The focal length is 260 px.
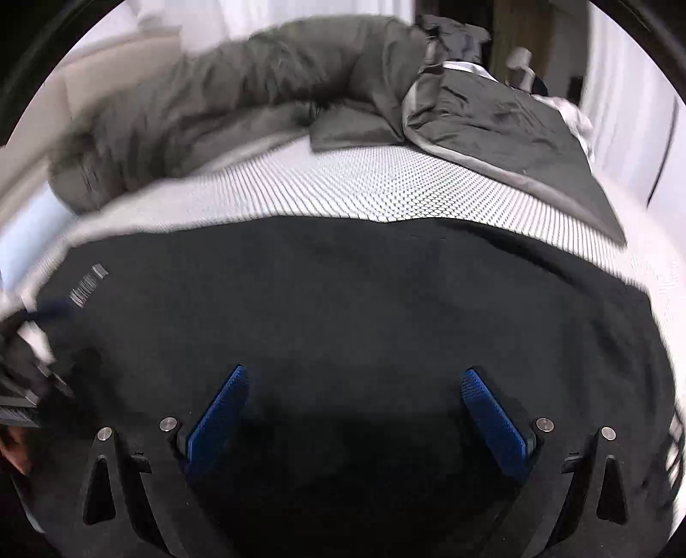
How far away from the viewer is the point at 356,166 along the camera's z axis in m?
0.37

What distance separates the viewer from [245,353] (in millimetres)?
160

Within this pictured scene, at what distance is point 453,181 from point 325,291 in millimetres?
280

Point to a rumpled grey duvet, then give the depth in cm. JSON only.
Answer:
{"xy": [257, 86], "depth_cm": 38.7}

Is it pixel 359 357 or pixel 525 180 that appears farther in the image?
pixel 525 180

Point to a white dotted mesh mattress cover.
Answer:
(343, 188)

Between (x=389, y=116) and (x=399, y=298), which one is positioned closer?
(x=399, y=298)

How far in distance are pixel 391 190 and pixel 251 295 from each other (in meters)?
0.23

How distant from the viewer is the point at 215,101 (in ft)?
1.22

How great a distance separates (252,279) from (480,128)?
527 mm

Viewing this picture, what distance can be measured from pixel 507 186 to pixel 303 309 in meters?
0.38

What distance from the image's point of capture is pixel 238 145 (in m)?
0.45

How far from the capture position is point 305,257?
0.691 feet

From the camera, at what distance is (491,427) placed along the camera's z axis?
0.263 feet

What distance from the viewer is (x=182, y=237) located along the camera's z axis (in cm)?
25.2

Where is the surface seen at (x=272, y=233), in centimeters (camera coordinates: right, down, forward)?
(-7.3, -5.7, 23.6)

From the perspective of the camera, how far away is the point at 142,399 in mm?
135

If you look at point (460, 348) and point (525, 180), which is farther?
point (525, 180)

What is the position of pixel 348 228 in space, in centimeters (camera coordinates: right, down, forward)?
(-0.2, -5.9, 23.1)
